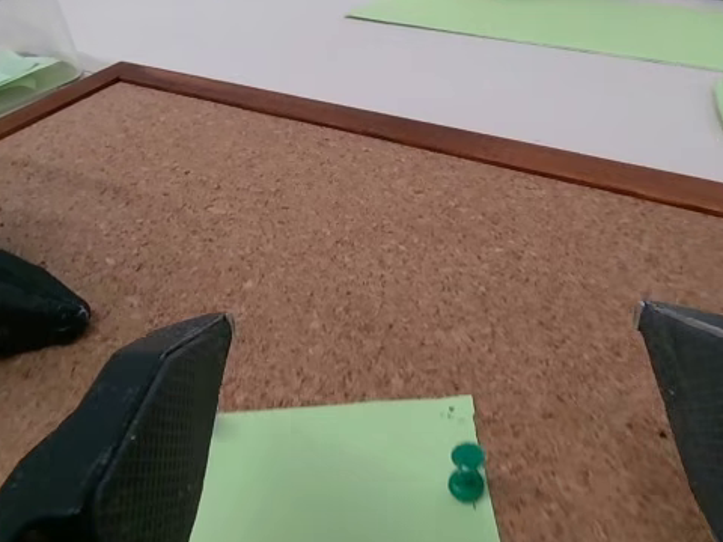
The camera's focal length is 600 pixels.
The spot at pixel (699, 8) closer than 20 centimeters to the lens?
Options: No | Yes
No
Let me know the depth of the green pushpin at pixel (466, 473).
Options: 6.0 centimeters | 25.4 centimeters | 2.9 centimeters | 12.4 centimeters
12.4 centimeters
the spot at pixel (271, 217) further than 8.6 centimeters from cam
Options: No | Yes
Yes
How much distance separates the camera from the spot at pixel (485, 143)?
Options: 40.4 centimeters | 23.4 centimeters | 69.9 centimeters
23.4 centimeters
